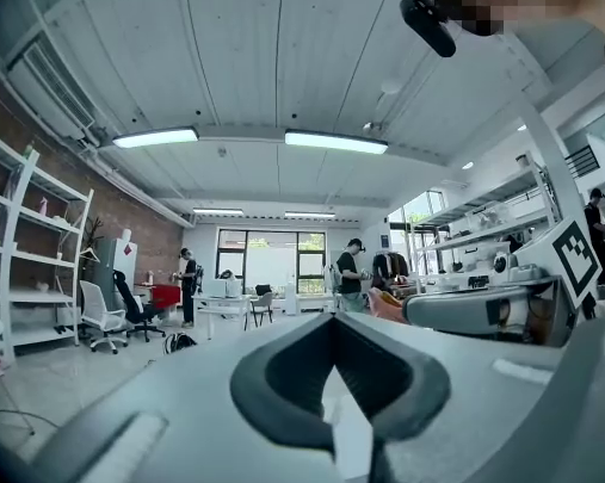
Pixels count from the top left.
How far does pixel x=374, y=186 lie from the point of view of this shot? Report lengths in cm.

I'd say 341.9 centimetres.

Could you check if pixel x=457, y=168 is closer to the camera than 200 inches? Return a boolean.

true

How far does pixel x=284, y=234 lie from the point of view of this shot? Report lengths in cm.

That's 586.5 centimetres.

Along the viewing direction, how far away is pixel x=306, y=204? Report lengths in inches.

I'd estimate 155.0 inches.

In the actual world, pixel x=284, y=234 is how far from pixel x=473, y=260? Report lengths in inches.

About 198.6 inches, straight-line.

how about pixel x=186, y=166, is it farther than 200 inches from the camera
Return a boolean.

false

